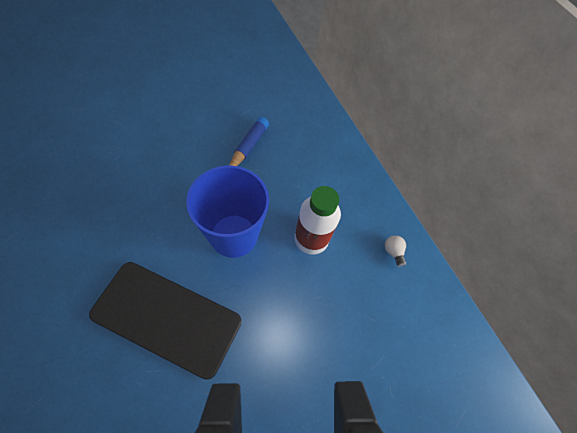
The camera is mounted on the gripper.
<question>Does the bulb lie on the left-hand or right-hand side of the gripper?</question>
<answer>right</answer>
<question>The bottle relative to the end effector axis, up/down, as seen from the wrist camera? Measure in m. No need to be exact.</question>
<answer>up by 0.03</answer>
<question>What's the left-right and up-down distance between where the gripper is pointing and the marker? Measure in m. No need to be exact.</question>
<answer>left by 0.05, up by 0.12</answer>
